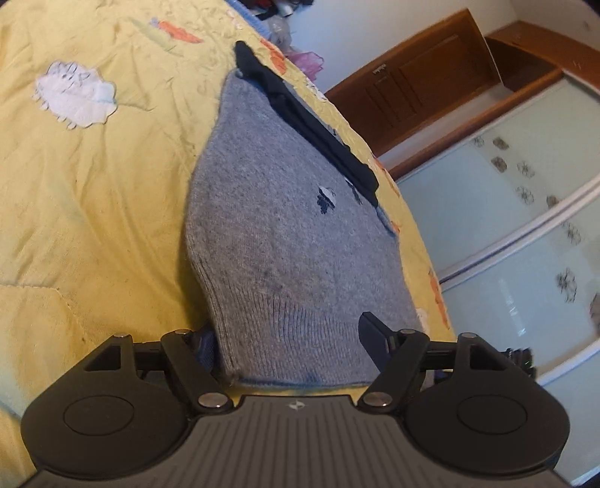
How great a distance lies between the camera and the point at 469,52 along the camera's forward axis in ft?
6.14

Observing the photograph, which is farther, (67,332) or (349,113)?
(349,113)

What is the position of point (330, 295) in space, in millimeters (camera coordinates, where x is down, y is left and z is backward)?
(39, -32, -255)

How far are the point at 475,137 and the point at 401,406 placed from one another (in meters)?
1.88

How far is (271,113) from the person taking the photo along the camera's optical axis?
0.35 metres

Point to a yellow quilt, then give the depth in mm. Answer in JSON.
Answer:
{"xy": [93, 207], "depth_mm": 113}

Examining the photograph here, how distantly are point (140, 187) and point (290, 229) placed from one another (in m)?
0.14

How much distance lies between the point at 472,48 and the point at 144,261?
3.23 metres

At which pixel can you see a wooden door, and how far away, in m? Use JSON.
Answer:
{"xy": [412, 86], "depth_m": 2.244}

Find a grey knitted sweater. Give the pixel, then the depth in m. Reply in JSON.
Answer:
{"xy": [284, 225], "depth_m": 0.248}

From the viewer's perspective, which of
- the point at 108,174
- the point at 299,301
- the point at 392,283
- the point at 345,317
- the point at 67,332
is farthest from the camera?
the point at 392,283

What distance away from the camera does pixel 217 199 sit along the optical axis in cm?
18.8

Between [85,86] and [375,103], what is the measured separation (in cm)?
280.2

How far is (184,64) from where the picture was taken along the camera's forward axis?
9.57 inches

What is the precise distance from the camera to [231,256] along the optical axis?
173 millimetres

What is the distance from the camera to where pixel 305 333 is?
7.57 inches

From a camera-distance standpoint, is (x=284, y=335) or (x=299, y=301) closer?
(x=284, y=335)

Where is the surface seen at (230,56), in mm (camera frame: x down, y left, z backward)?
(-315, 106, -365)

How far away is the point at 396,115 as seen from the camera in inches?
98.31

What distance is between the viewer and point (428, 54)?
1.97 metres
